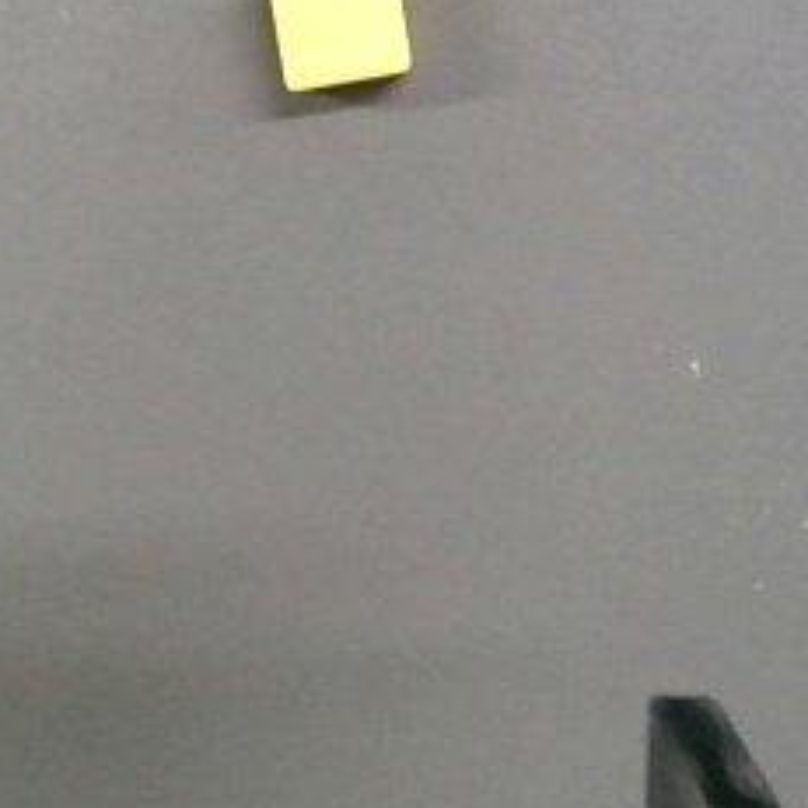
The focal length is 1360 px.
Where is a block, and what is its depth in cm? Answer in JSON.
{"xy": [341, 1], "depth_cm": 51.9}
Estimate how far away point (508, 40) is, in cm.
56.6
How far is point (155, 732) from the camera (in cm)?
61.8
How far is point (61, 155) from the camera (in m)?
0.587
